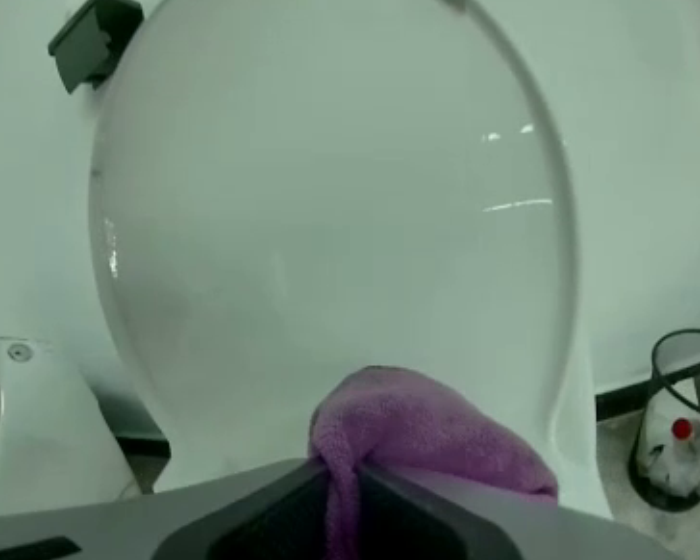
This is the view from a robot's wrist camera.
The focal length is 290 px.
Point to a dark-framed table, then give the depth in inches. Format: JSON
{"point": null, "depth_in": null}
What's the depth to the surface at 125,347 in inches? Format: JSON
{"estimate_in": 8.7}
Straight-line distance, the surface at 179,258 to the surface at 120,87 in inches? Format: JSON
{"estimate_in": 6.6}
Camera-to-raised white lid at 325,174 range in inches? Format: JSON
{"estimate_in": 6.7}
